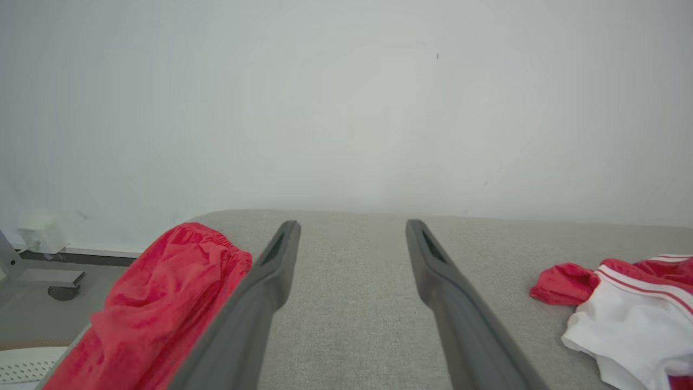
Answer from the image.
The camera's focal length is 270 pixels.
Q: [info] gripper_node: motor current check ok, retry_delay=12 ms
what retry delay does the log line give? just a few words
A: 12 ms
Q: Give the depth of the surface at (510, 307) relative to the camera.
A: 26.5 centimetres
Q: Find the distance between the surface at (231, 62) and the camera.
A: 50.5 centimetres
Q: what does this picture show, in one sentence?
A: it's a gripper's view of a grey surface with crumpled fabric on either side and a plain wall behind.
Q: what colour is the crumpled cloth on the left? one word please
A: red
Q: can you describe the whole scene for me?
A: two dark gripper fingers reach over a grey surface with a plain pale wall behind it. a crumpled red cloth lies on the left, and a red and white piece of fabric lies on the right. at the far left you can see a bit of the floor and a small white box low on the wall.
